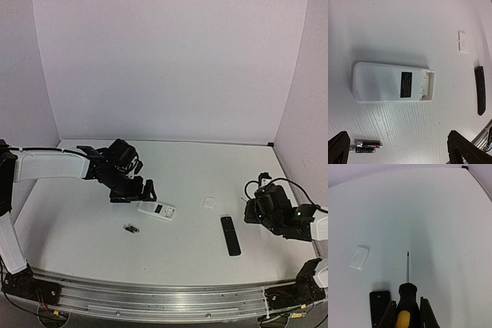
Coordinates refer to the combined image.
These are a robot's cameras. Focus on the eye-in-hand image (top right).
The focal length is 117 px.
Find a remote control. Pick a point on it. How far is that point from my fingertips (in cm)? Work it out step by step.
Where the fingertips would meet: pixel (397, 140), depth: about 9.3 cm
Remote control: pixel (391, 83), depth: about 15.9 cm
Ahead = object depth - fingertip depth = 15.9 - 9.3 = 6.6 cm
Right of the fingertips: about -0.9 cm
Down from the fingertips: about -4.8 cm
Distance = sqrt(ahead^2 + right^2 + down^2) = sqrt(6.6^2 + (-0.9)^2 + (-4.8)^2) = 8.2 cm
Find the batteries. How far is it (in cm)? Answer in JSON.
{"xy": [365, 147], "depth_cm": 15.8}
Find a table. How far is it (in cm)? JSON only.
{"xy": [394, 27], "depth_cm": 17.4}
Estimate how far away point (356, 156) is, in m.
0.161
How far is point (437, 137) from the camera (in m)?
0.229
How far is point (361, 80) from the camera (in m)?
0.143
